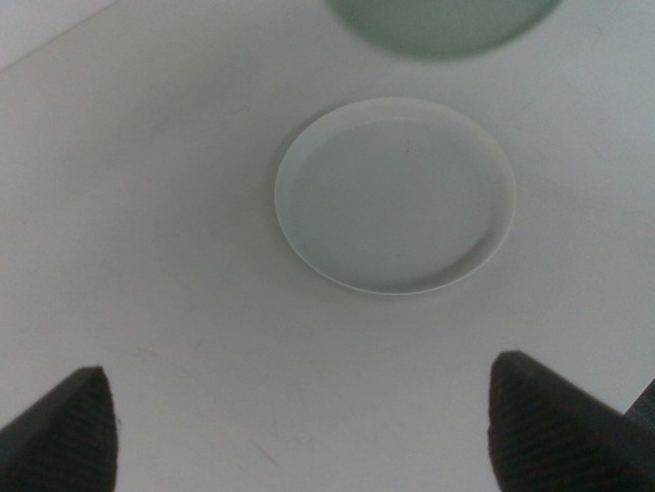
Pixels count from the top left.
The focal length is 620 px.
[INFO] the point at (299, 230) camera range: 507 mm
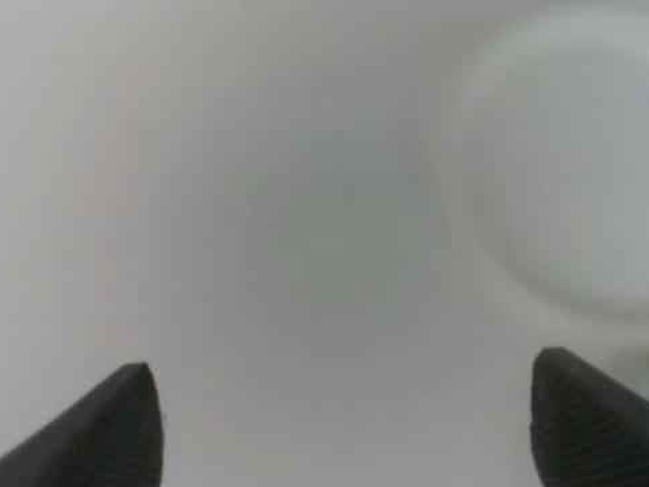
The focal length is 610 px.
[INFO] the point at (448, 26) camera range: 381 mm
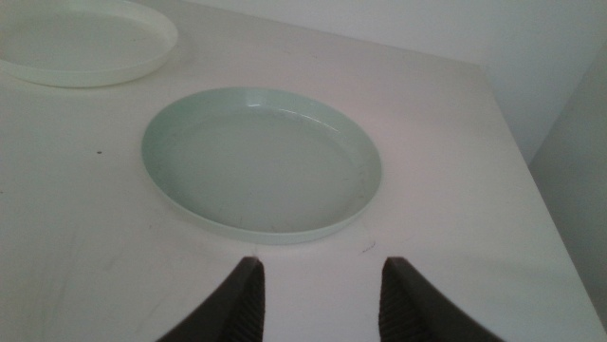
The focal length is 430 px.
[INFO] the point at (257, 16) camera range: 595 mm
